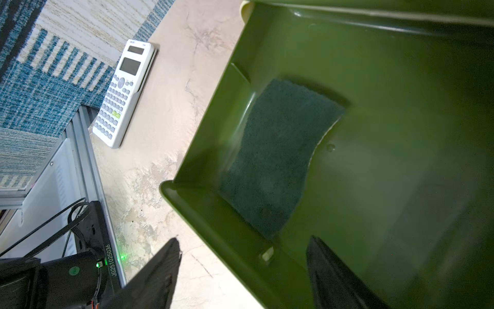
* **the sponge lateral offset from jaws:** Right by 0.030 m
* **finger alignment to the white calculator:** Left by 0.201 m, up by 0.042 m
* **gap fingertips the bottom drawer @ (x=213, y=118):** 0.113 m
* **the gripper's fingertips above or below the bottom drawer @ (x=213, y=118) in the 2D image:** Below
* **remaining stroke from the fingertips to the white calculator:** 0.233 m
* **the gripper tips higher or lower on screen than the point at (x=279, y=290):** Higher
